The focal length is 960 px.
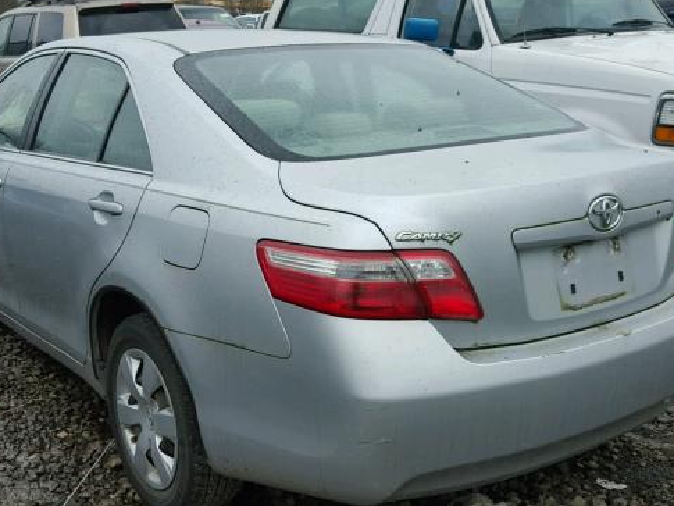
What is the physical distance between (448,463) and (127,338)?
1189mm

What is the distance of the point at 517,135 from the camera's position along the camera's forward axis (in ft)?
10.5

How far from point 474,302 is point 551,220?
33cm

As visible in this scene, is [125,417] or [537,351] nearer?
[537,351]

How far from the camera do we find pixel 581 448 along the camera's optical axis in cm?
280

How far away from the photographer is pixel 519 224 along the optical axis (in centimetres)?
258

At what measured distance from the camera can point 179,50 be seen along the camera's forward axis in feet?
11.3

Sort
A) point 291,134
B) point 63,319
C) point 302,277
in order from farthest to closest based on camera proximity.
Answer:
point 63,319 → point 291,134 → point 302,277

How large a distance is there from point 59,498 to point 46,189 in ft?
3.80

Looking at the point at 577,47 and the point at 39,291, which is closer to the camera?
the point at 39,291

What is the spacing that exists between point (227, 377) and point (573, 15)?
4.82m

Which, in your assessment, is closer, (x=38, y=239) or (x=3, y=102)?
(x=38, y=239)

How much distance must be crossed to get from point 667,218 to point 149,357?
5.43 feet

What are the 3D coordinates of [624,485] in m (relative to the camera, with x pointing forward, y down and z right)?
(3.36, 0.81, 1.00)

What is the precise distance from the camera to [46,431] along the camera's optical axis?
390cm

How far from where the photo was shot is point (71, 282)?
350 cm

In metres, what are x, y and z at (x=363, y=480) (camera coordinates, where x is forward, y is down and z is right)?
(2.50, 0.59, 0.07)

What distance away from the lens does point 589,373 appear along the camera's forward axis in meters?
2.65

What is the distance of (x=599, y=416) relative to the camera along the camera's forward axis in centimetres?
273

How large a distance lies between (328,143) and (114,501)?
1469mm

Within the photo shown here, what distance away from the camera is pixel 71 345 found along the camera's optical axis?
365cm

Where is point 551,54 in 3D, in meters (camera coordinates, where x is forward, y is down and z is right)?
(5.93, -1.21, 1.31)

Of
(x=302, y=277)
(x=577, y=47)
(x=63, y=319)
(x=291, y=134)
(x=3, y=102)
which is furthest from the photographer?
(x=577, y=47)
